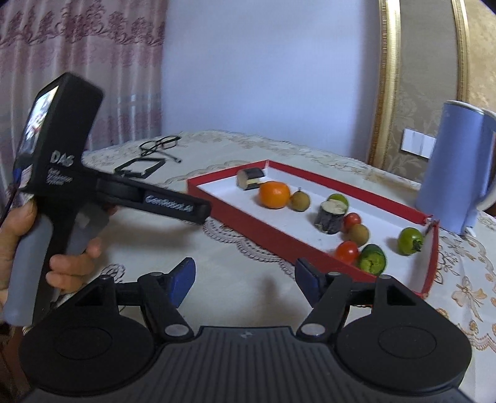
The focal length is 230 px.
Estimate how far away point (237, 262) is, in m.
0.221
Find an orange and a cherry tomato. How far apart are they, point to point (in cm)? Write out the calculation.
Orange: pixel (274, 195), depth ≈ 31.0 cm
Cherry tomato: pixel (347, 252), depth ≈ 20.8 cm
Gap across the image ≈ 8.5 cm
Depth gap = 31.0 - 20.8 = 10.2 cm
Total distance = √(gap across the image² + depth gap²) = √(8.5² + 10.2²) = 13.3 cm
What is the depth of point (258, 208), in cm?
32.3
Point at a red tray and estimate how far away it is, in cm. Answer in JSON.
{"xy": [267, 231], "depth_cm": 22.7}
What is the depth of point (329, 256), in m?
0.183
